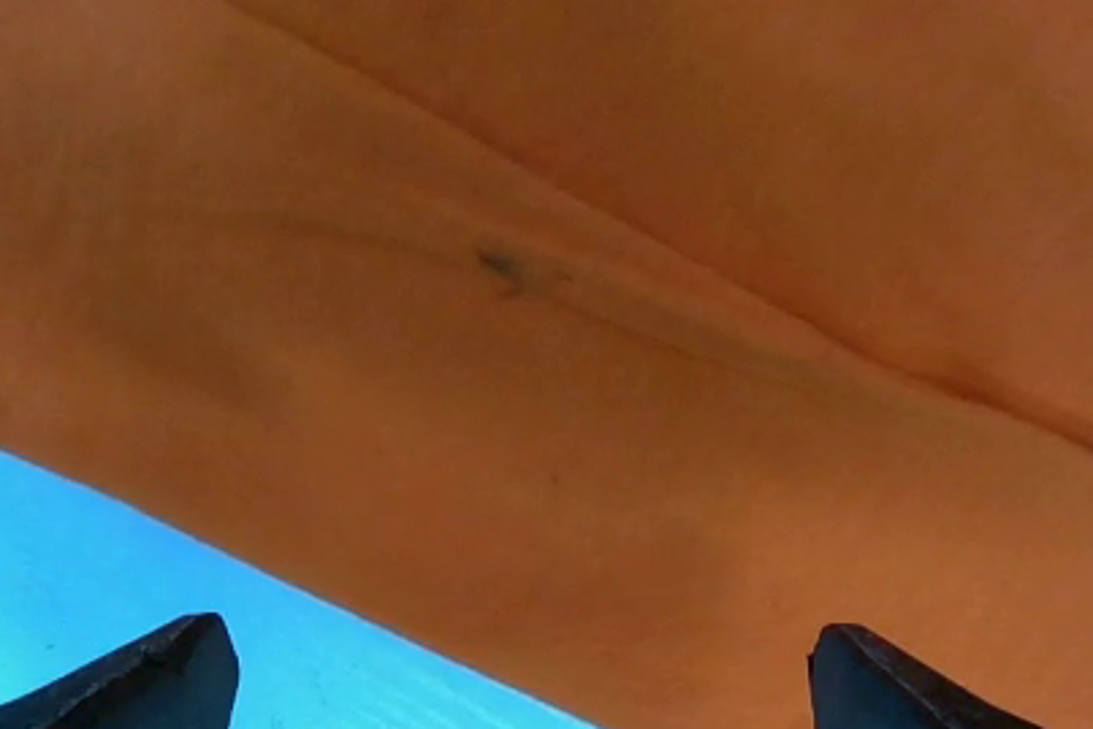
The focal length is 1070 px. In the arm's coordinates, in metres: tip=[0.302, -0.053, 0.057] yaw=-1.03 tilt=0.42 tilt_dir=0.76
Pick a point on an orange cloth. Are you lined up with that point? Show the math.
Orange cloth: pixel (633, 272)
Where the gripper would land: (551, 506)
Gap right in the image ≈ 0.014 m
Gap up in the image ≈ 0.042 m
Image right, in the arm's axes = (cos(yaw), sin(yaw)) = (cos(-1.03), sin(-1.03)) = (0.515, -0.857)
Image up, in the arm's axes = (-sin(yaw), cos(yaw)) = (0.857, 0.515)
Move = gap right × image right + gap up × image up = 0.014 × (0.515, -0.857) + 0.042 × (0.857, 0.515) = (0.043, 0.010) m
Target = tip + move = (0.302, -0.053) + (0.043, 0.010) = (0.345, -0.043) m
Length of the move = √(0.043² + 0.010²) = 0.044 m
Lined up (within 0.02 m)? 0.044 ≥ 0.02, so no
